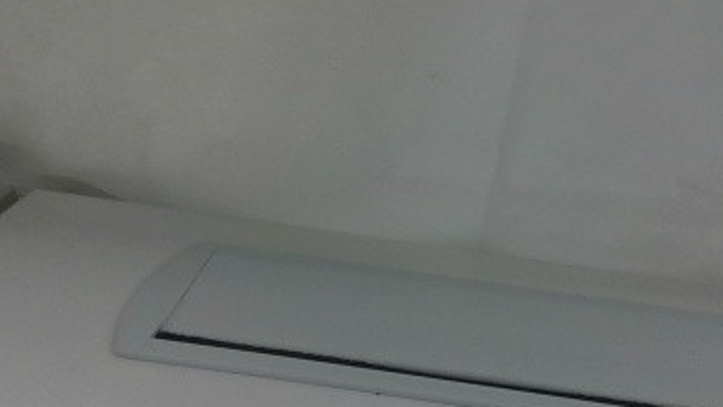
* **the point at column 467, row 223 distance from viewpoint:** 54.1 cm
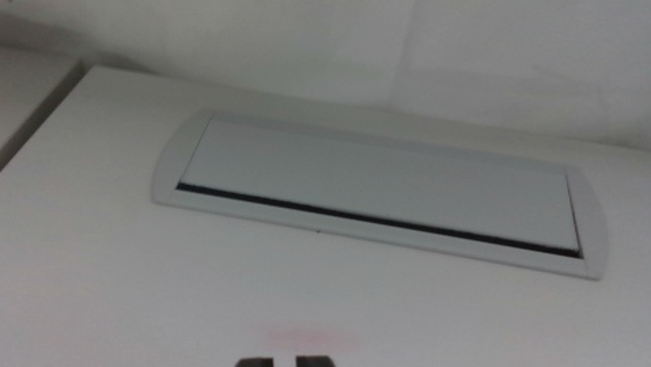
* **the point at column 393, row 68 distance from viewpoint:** 51.9 cm
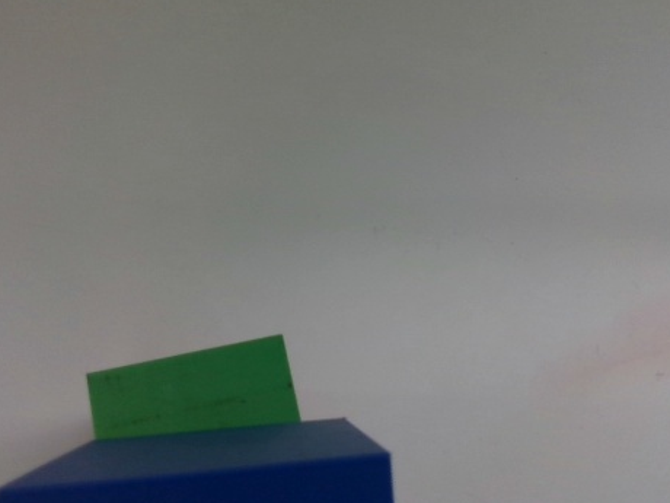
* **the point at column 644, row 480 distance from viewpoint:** 25.0 cm
